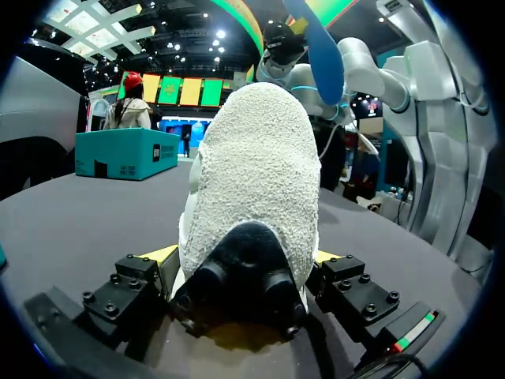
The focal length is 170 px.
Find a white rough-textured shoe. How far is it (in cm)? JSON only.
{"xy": [255, 170], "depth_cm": 6.5}
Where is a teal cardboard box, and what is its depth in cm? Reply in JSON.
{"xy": [136, 153], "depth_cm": 35.9}
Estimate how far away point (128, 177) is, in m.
0.37
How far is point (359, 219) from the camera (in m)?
0.29
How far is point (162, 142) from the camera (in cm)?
49.7
